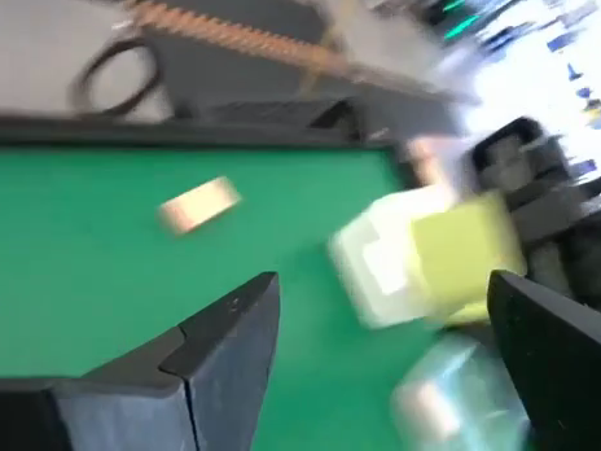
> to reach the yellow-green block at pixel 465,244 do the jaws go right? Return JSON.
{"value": true}
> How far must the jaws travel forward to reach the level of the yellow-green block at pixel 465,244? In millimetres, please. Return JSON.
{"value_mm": 37}
